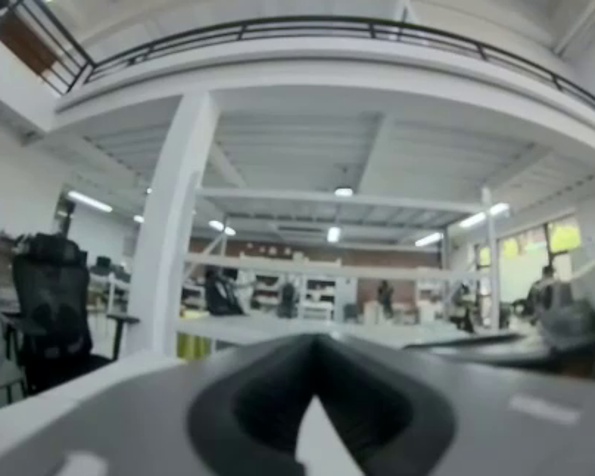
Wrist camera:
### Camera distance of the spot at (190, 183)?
The spot at (190, 183) is at a depth of 1.37 metres.

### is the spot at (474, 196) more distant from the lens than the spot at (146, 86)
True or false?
true

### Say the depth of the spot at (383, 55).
Along the camera's viewing axis, the spot at (383, 55) is 1.20 metres out.

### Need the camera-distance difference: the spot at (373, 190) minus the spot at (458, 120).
Measured from the camera, the spot at (373, 190) sits behind the spot at (458, 120) by 1.94 metres.

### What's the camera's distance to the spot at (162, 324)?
The spot at (162, 324) appears at a camera distance of 1.18 metres.

